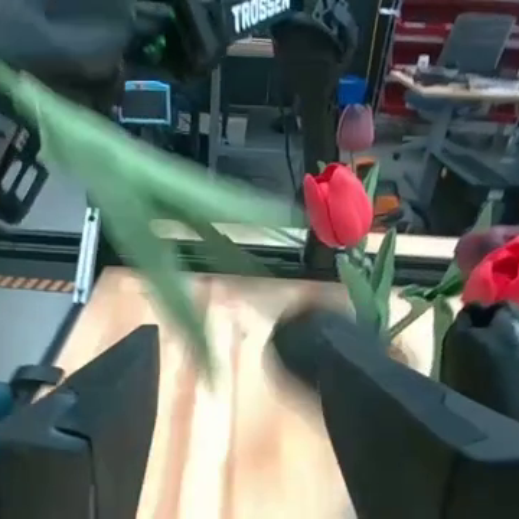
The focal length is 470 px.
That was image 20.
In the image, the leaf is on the right.
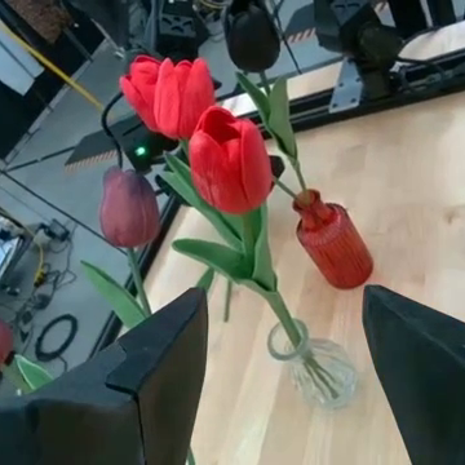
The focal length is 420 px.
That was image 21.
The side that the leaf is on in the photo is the left.
